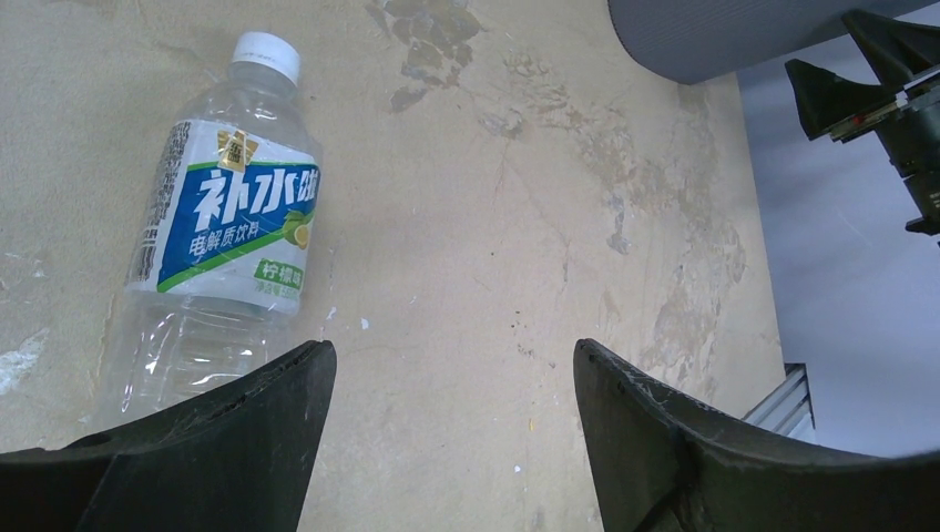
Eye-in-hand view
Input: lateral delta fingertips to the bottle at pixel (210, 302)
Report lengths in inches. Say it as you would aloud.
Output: four inches left
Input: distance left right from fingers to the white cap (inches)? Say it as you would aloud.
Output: four inches left
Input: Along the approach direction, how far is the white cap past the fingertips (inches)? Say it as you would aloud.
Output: six inches
